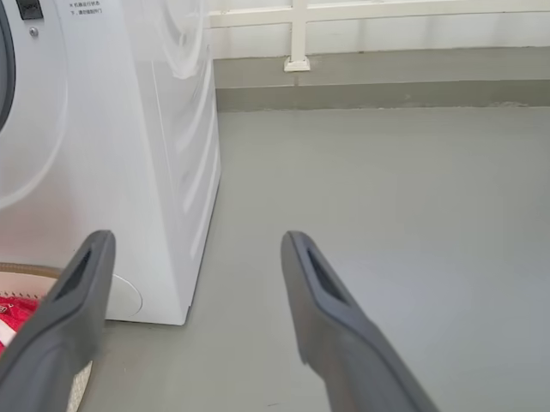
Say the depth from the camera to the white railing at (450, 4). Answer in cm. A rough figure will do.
129cm.

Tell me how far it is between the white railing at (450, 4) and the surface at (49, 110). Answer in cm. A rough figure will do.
It's about 122cm.

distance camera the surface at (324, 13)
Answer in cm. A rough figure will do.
Somewhere near 130cm.

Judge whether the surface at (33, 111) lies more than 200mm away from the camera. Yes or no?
yes

